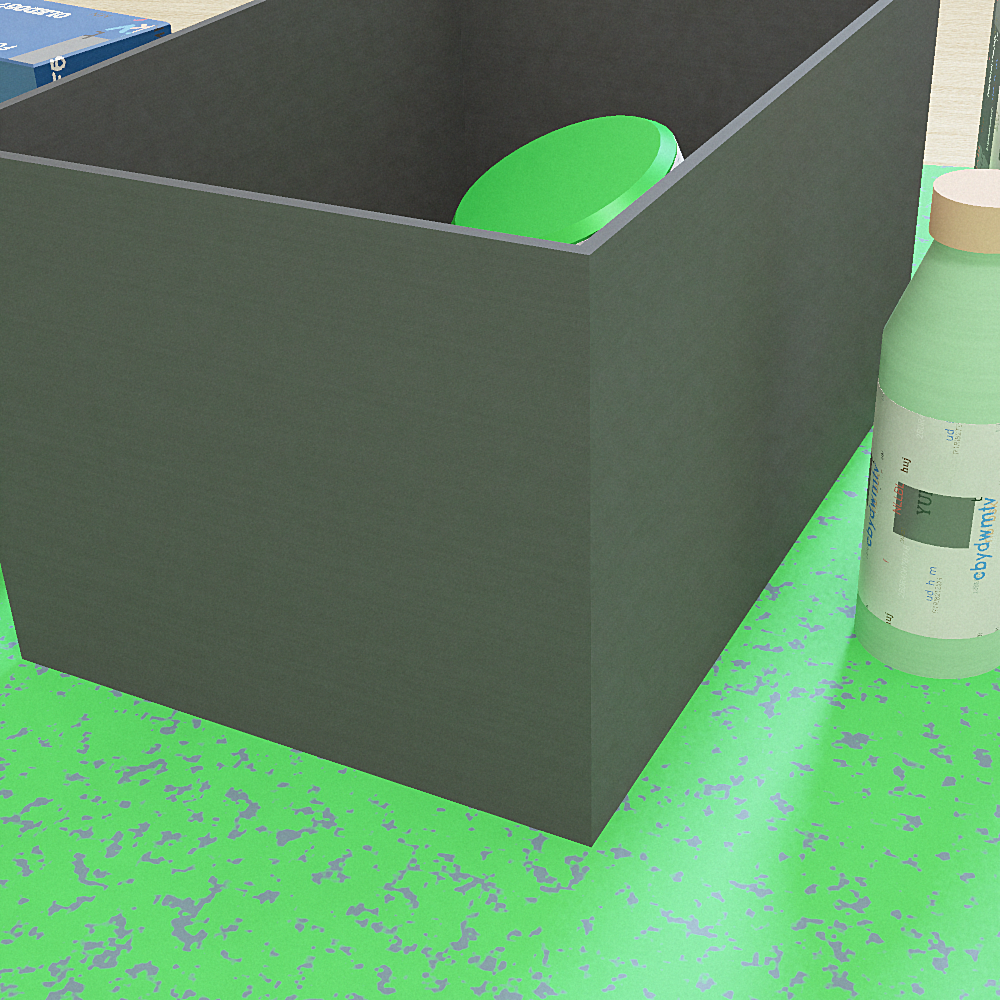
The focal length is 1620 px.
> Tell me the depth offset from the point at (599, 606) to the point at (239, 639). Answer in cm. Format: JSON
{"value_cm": 6.2}
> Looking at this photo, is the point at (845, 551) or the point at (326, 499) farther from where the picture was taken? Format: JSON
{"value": "point at (845, 551)"}
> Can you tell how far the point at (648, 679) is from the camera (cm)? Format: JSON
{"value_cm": 44.8}
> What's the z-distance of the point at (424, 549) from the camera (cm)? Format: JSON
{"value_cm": 41.2}
